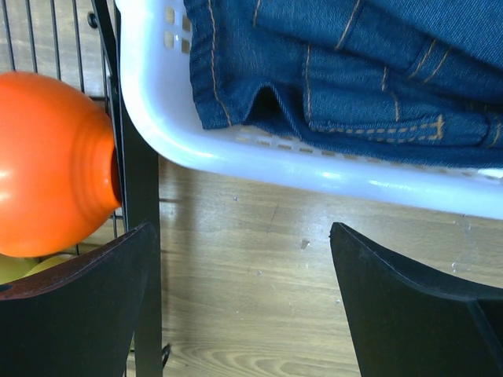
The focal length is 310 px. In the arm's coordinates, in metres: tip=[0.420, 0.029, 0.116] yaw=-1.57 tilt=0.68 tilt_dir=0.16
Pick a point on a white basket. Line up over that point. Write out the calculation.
White basket: at (154, 63)
Going straight down, the gripper lands at: (262, 189)
Error right in the picture ≈ -0.036 m
Error up in the picture ≈ 0.077 m
Picture right, in the arm's axes = (cos(yaw), sin(yaw)) = (cos(-1.57), sin(-1.57)) = (0.001, -1.000)
Picture up, in the arm's axes = (-sin(yaw), cos(yaw)) = (1.000, 0.001)
Move = error right × picture right + error up × picture up = -0.036 × (0.001, -1.000) + 0.077 × (1.000, 0.001) = (0.077, 0.036) m
New position = tip + move = (0.420, 0.029) + (0.077, 0.036) = (0.497, 0.065) m
Distance to move = √(0.077² + 0.036²) = 0.085 m
Lined up already (within 0.02 m)? 0.085 ≥ 0.02, so no
